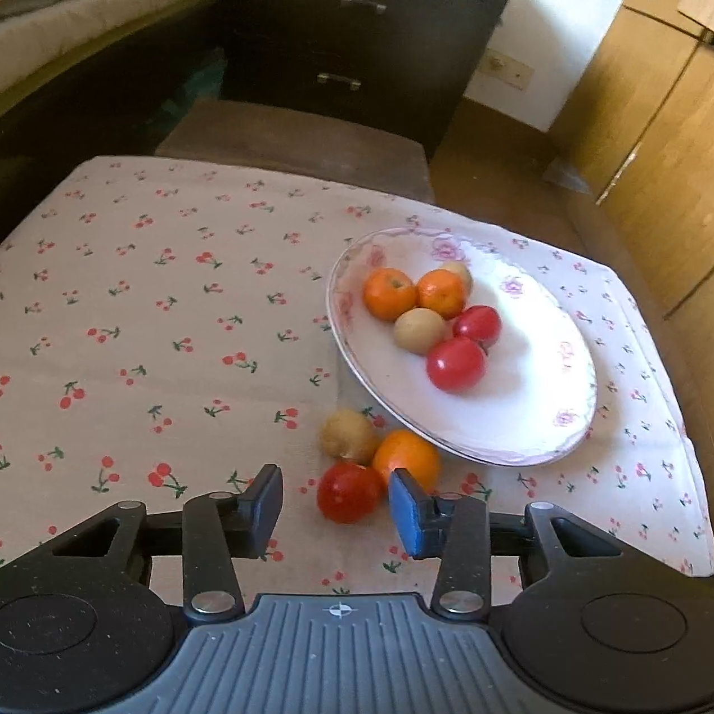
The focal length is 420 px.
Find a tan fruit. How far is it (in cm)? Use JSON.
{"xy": [420, 328], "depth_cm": 23.9}
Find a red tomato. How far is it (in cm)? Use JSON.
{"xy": [454, 364], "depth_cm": 22.8}
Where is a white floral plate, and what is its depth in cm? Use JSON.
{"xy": [530, 409], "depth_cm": 24.7}
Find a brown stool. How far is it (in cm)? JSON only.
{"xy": [229, 133], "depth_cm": 36.8}
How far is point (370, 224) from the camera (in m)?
0.327
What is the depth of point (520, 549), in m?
0.088
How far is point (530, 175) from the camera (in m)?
1.149
